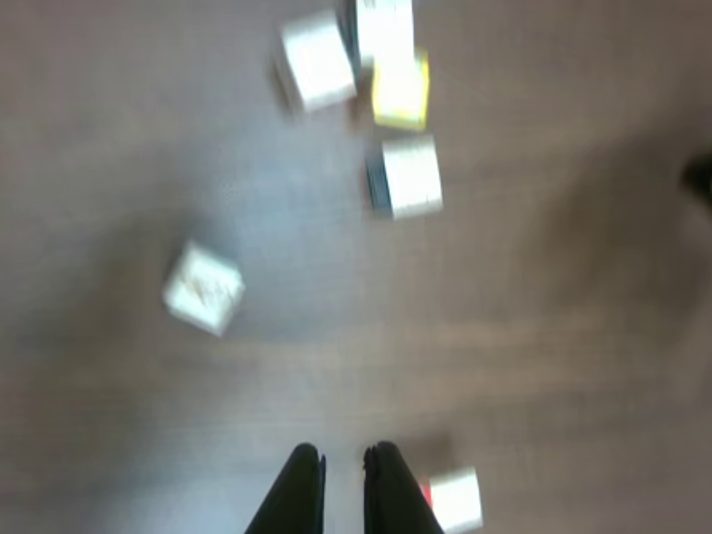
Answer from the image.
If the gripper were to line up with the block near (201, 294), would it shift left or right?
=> left
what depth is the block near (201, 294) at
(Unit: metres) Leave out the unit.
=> 0.257
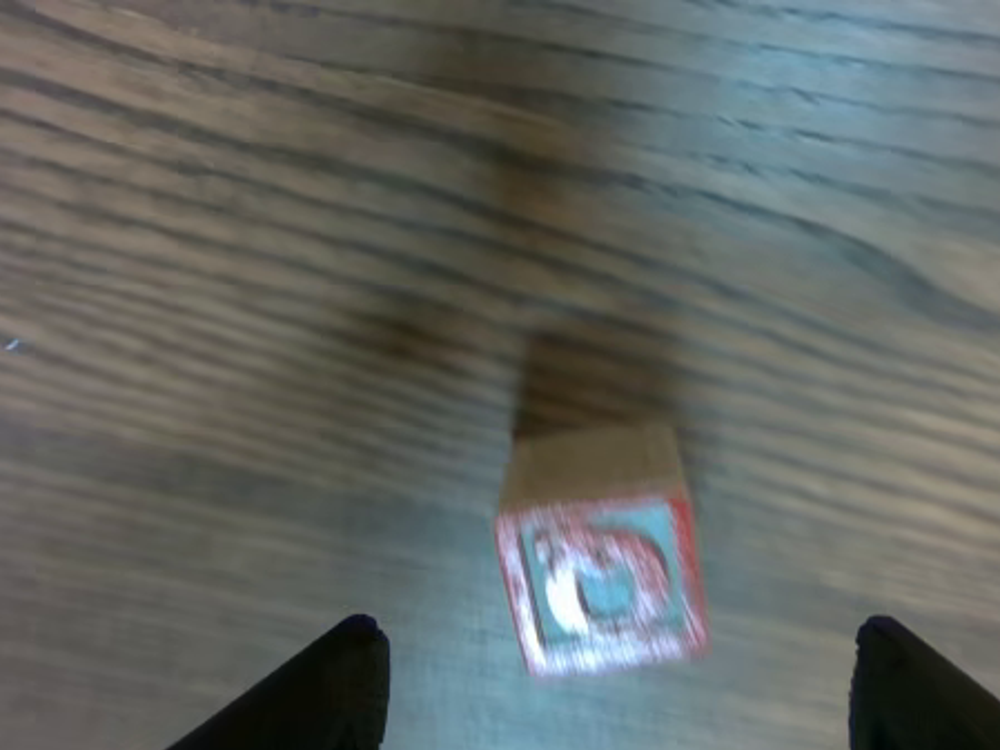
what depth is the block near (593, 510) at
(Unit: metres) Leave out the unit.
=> 0.105
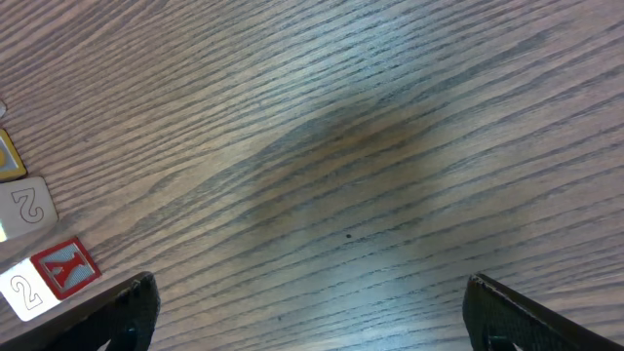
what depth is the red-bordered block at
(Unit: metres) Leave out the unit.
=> 0.181
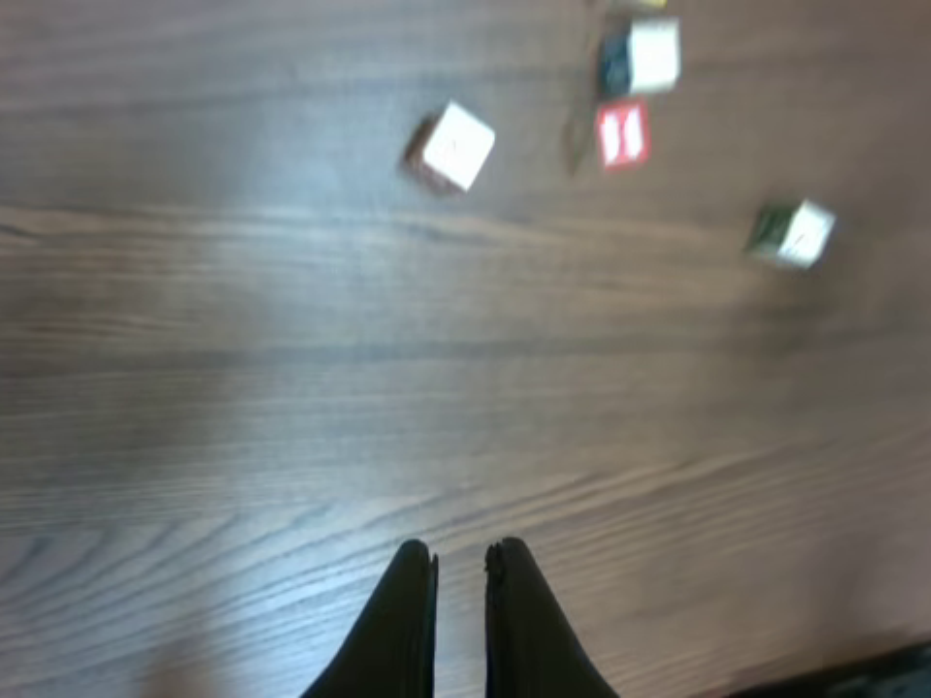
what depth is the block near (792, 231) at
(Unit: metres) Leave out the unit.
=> 0.399
